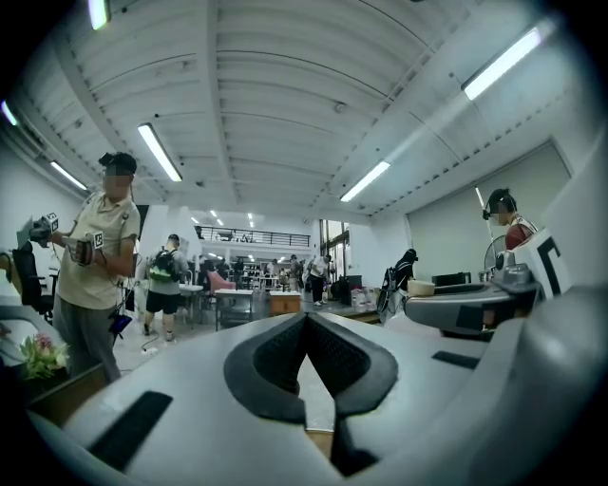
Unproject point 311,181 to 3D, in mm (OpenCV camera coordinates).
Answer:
(131, -1137, 2587)

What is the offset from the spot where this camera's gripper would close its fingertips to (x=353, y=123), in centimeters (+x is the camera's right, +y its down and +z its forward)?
(58.9, -147.5, 127.4)

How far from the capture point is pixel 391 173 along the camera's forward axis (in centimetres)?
220.1

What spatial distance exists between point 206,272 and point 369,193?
4.232 metres

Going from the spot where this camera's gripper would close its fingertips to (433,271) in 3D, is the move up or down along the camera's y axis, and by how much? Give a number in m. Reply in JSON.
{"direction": "down", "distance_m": 0.562}

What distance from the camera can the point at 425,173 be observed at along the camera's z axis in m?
2.043

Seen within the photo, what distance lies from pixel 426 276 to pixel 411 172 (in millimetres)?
2159

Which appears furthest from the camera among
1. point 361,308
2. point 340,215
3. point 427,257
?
point 340,215

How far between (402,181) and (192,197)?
4.515 metres

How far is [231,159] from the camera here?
1944 millimetres

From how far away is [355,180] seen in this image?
2493 mm

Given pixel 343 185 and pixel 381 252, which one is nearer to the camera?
pixel 343 185

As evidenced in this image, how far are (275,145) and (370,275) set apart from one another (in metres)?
3.934

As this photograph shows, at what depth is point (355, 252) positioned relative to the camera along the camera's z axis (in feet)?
14.795

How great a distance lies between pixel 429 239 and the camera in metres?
2.523

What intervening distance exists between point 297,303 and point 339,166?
261.4cm

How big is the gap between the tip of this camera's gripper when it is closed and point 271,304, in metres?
2.792

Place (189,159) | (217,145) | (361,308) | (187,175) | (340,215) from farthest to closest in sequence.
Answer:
1. (340,215)
2. (361,308)
3. (187,175)
4. (189,159)
5. (217,145)

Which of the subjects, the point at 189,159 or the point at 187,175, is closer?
the point at 189,159

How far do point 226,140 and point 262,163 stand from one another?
0.658 metres

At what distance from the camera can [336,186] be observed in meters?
2.700

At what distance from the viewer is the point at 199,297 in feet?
8.120

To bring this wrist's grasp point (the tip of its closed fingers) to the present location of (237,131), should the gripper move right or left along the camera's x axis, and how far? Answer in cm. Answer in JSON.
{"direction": "left", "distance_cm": 86.5}

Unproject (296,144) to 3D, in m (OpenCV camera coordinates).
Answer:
(-0.101, -1.339, 1.752)

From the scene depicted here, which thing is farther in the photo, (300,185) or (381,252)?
(381,252)

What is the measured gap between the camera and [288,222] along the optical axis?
5324mm

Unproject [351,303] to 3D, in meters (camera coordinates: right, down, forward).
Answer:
(1.290, 1.705, 3.663)
